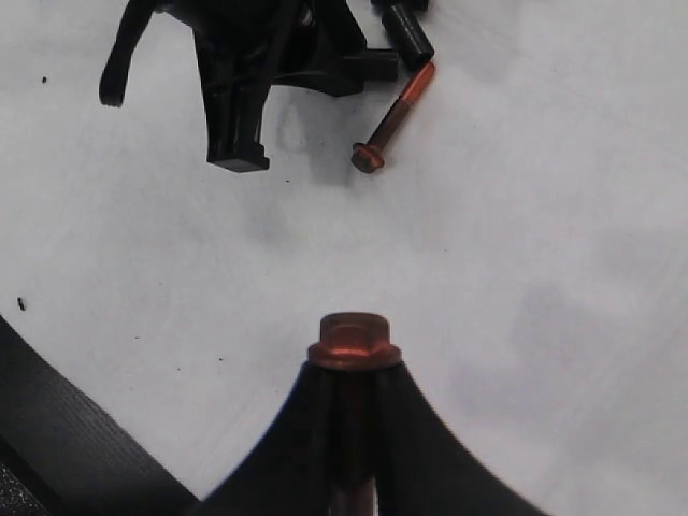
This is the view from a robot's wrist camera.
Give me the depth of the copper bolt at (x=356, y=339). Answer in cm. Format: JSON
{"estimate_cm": 10.4}
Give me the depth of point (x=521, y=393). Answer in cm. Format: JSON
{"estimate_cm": 28.2}
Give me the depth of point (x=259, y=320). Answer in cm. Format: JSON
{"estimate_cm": 29.7}
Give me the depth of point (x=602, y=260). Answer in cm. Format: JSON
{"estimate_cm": 29.1}
